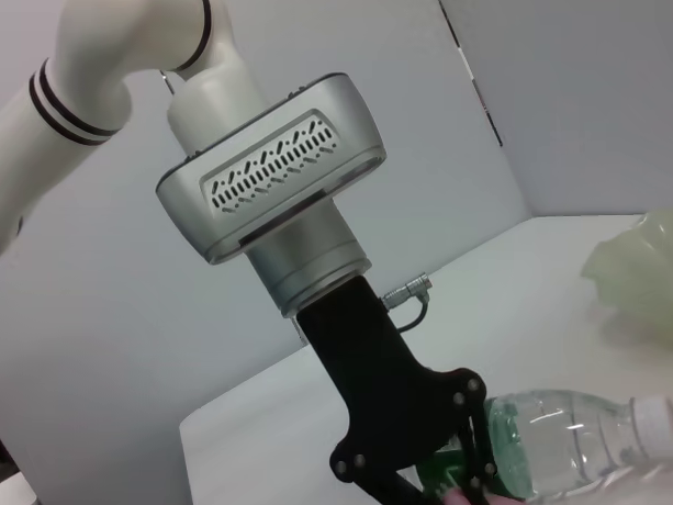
[request] For this image, determine the depth of pixel (x=145, y=269). I need it in centimetres.
[reply] 88.4
[request] what's the gap in depth from pixel (x=415, y=417) to pixel (x=127, y=247)
I need it in centimetres.
[reply] 51.0
[request] Checking: how far is pixel (x=160, y=124) from my camera right now? I need it in centimetres.
[reply] 87.7
[request] How far from the camera would you say pixel (x=618, y=177) is? I need it in centimetres.
[reply] 80.2
